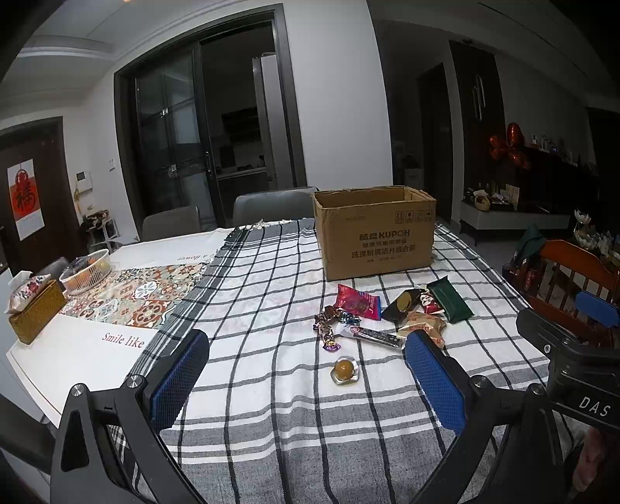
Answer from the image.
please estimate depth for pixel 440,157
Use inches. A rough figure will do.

102

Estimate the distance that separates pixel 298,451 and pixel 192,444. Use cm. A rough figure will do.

12

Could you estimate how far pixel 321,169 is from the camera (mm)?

1499

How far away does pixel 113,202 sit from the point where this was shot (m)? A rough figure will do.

1.62

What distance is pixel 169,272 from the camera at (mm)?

612

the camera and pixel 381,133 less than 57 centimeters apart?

No

